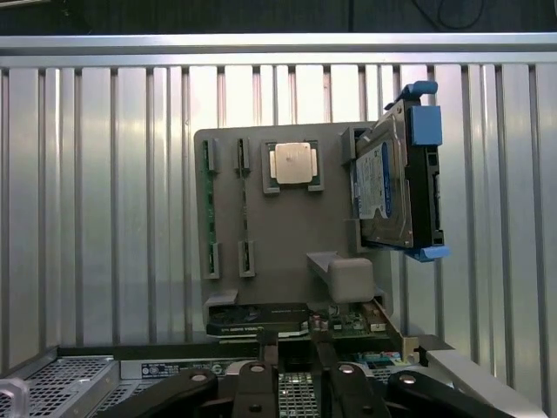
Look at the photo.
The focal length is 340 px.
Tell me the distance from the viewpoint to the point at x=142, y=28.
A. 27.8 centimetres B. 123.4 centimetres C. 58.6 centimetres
B. 123.4 centimetres
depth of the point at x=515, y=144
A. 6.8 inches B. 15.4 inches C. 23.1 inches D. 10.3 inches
B. 15.4 inches
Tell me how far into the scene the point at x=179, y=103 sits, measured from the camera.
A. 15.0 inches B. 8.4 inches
A. 15.0 inches
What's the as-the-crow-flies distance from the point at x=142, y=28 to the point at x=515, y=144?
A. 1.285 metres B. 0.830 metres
A. 1.285 metres
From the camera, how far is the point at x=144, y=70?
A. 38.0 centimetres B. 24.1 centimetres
A. 38.0 centimetres
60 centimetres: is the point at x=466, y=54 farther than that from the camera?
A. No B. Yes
A. No
